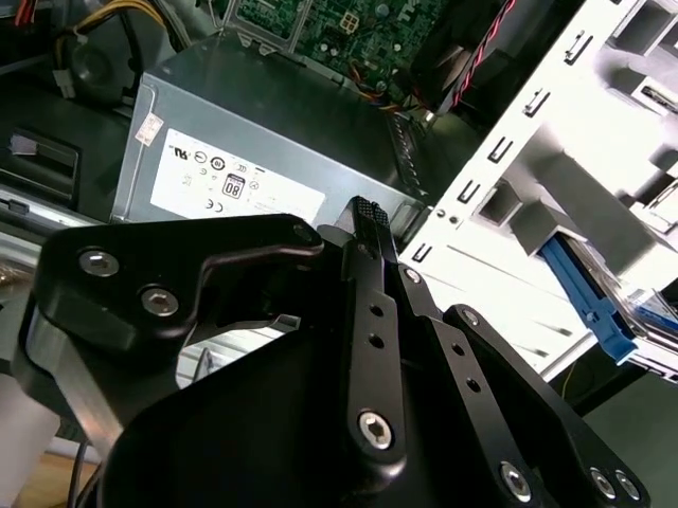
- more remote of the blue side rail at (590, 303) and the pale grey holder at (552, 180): pale grey holder
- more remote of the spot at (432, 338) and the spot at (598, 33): spot at (598, 33)
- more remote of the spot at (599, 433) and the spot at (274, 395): spot at (599, 433)
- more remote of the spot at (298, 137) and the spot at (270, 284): spot at (298, 137)
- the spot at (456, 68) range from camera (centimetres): 20.7
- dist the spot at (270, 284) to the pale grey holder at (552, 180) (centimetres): 31.8
